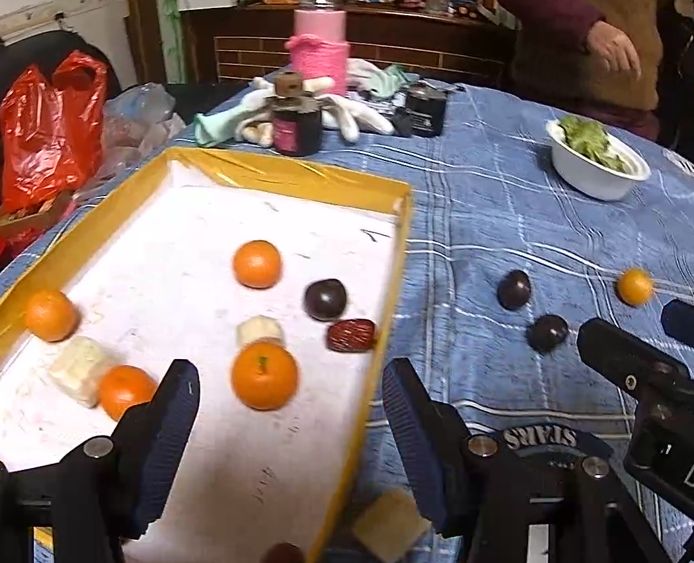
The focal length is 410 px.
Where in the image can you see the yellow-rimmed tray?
(378,305)

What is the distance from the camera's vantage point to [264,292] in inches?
10.82

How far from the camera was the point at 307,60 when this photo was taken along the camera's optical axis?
1.562 feet

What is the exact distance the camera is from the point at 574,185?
16.80 inches

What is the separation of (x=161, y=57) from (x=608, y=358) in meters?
1.819

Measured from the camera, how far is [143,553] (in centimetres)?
14.3

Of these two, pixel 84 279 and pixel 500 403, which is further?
pixel 84 279

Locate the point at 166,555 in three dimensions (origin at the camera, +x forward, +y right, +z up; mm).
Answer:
(145, -79, -131)

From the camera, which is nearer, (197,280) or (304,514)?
(304,514)

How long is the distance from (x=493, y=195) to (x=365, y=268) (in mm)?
181

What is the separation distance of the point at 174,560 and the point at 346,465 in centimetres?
9.5

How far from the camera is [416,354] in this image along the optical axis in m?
0.237

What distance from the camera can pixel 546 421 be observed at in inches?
8.50

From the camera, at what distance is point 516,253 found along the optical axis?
0.309 m

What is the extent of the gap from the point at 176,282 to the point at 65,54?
1.246m

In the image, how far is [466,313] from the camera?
266mm

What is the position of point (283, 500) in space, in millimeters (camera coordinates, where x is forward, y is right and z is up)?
(176, -27, -107)

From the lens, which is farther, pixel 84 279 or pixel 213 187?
pixel 213 187
